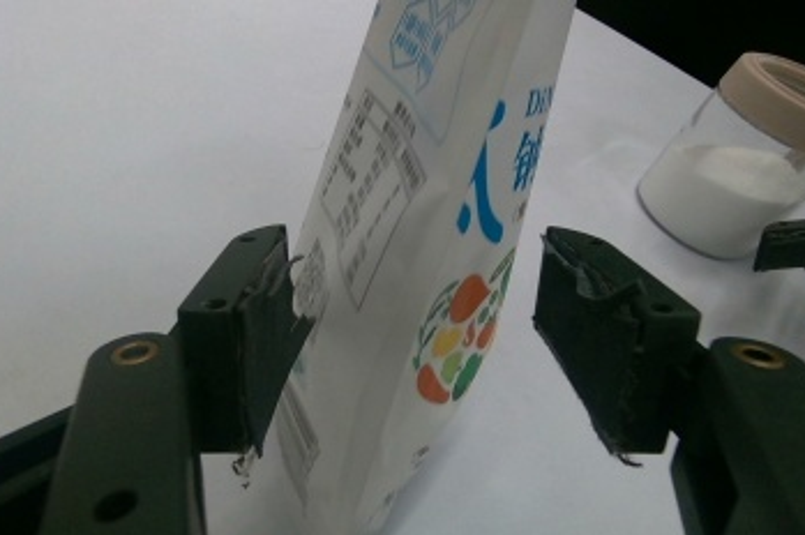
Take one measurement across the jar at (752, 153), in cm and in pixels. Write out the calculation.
Physical span ≈ 7.5 cm
Edges: (699, 106), (804, 200)
Apparent span = √((804 − 699)² + (200 − 106)²) = 141 px
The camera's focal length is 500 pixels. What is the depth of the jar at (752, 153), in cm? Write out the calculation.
Depth = focal length × physical span / apparent span = 500 × 7.5 / 141 = 26.6 cm
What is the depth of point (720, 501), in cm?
6.7
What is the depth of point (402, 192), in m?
0.10
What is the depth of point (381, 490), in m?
0.13
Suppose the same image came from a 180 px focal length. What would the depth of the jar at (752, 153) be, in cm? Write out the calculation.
Depth = focal length × physical span / apparent span = 180 × 7.5 / 141 = 9.6 cm
